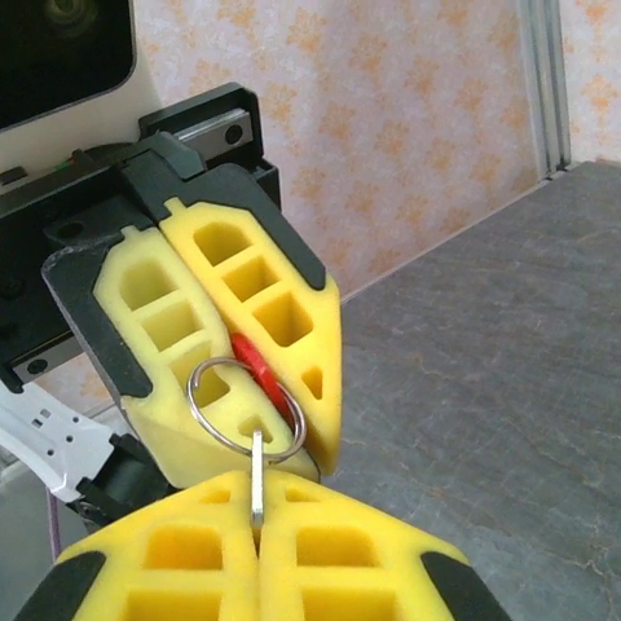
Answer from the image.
Is the red tag out of reach for the gripper fingertips if they can only go 2.5 inches in a straight line? Answer yes or no.
No
Toward the key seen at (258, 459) in the image: is the red tag moved up or down?
Down
